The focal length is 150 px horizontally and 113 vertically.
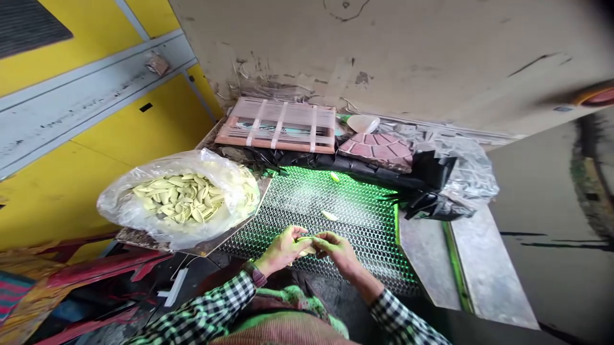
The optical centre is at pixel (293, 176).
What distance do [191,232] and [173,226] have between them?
0.05 metres

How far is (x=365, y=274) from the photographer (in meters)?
0.30

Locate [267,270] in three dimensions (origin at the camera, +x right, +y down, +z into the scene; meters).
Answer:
(-0.051, 0.241, 0.291)

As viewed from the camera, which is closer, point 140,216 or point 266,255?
point 266,255

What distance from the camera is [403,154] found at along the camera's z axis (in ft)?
1.28

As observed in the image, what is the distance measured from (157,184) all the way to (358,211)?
0.60 m

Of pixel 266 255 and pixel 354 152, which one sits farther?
pixel 354 152

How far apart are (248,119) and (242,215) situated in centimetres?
36.1

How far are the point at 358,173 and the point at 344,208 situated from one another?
0.18m

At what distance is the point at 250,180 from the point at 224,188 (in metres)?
0.11

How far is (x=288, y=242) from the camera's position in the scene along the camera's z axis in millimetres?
344

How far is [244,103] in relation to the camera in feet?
1.46

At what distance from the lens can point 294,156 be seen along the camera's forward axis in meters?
0.39

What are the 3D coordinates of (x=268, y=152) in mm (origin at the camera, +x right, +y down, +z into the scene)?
(-67, -82, 398)

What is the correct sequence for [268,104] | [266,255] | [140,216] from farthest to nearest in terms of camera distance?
[268,104]
[140,216]
[266,255]

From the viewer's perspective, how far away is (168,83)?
89.7 centimetres

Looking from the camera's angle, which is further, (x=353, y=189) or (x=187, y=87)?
(x=187, y=87)

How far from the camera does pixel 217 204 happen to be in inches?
15.64

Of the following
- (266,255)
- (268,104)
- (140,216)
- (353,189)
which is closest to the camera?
(266,255)

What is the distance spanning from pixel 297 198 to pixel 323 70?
1.573ft

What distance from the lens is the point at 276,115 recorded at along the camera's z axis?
0.44 meters

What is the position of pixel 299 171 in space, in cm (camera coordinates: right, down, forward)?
(2.1, -2.2, 56.2)

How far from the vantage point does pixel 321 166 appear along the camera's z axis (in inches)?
15.62
